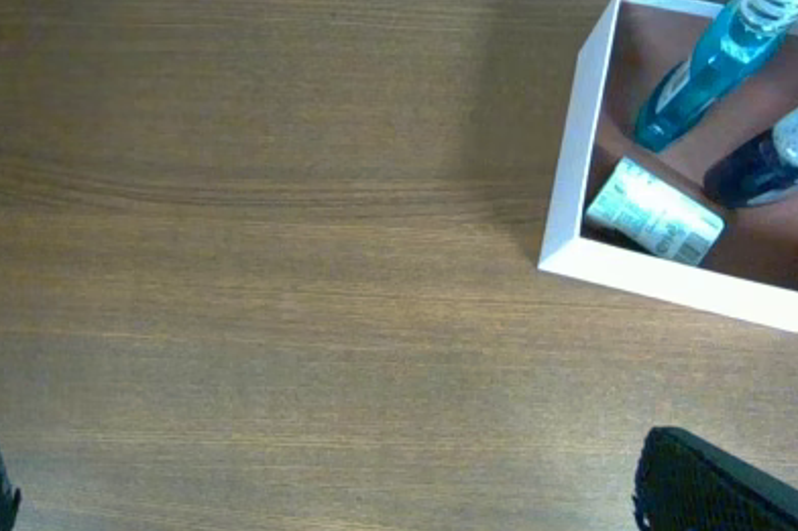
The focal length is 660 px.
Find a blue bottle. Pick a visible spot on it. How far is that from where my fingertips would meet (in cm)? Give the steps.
Where the fingertips would meet: pixel (326, 467), depth ≈ 9.5 cm
Blue bottle: pixel (739, 41), depth ≈ 39.8 cm
Forward = object depth - fingertip depth = 39.8 - 9.5 = 30.3 cm
Right of the fingertips ≈ 24.8 cm
Down from the fingertips ≈ -15.0 cm
Straight-line distance = √(forward² + right² + down²) = √(30.3² + 24.8² + (-15.0)²) = 41.9 cm
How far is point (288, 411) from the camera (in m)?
0.487
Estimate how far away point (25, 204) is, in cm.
54.2
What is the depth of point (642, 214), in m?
0.484
